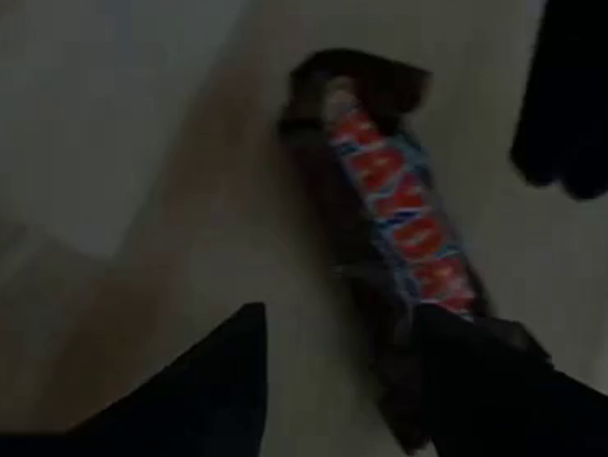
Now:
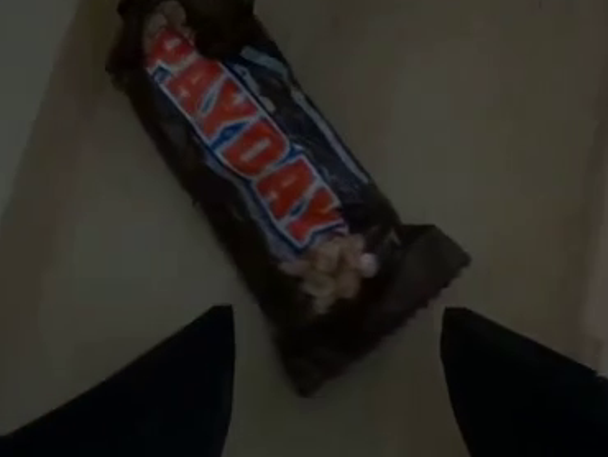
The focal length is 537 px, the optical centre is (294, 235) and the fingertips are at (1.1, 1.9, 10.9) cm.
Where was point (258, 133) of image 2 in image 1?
[425, 225]
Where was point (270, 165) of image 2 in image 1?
[428, 255]
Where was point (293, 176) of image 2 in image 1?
[450, 267]
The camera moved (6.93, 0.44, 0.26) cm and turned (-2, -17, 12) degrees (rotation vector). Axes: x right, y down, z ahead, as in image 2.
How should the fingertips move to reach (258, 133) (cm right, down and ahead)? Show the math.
In image 1: (425, 225)
Lens distortion: small
With the camera's turn undone = (425, 225) rotated by (2, 17, -12) degrees = (604, 155)
Disparity in x = 604 − 258 = 346 px
Pixels from centre = 604 − 294 = 310 px
Depth = (focal length × move right − pixels from centre × move ahead) ÷ disparity = (537 × 6.93 − 310 × 0.26) ÷ 346 = (3721.41 − 80.6) ÷ 346 = 3640.81 ÷ 346 = 10.5 cm
Right of the camera = (x − centre x) × depth ÷ focal length = (258 − 294) × 10.5 ÷ 537 = -0.7 cm
Down from the camera = (y − centre y) × depth ÷ focal length = (133 − 235) × 10.5 ÷ 537 = -2.0 cm
From the fingertips = (right, down, depth) − fingertips = (-0.7, -2.0, 10.5) − (1.1, 1.9, 10.9) = (-1.8, -3.9, -0.4) cm
Is that point where the fingertips would close? no
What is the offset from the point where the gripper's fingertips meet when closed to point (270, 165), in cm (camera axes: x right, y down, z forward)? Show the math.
In image 1: (428, 255)
Lens distortion: small
With the camera's turn undone = (428, 255) rotated by (2, 17, -12) degrees = (615, 187)
Disparity in x = 615 − 270 = 345 px
Pixels from centre = 615 − 294 = 321 px
Depth = (focal length × move right − pixels from centre × move ahead) ÷ disparity = (537 × 6.93 − 321 × 0.26) ÷ 345 = (3721.41 − 83.46) ÷ 345 = 3637.95 ÷ 345 = 10.5 cm
Right of the camera = (x − centre x) × depth ÷ focal length = (270 − 294) × 10.5 ÷ 537 = -0.5 cm
Down from the camera = (y − centre y) × depth ÷ focal length = (165 − 235) × 10.5 ÷ 537 = -1.4 cm
From the fingertips = (right, down, depth) − fingertips = (-0.5, -1.4, 10.5) − (1.1, 1.9, 10.9) = (-1.6, -3.3, -0.4) cm
Is that point where the fingertips would close? no
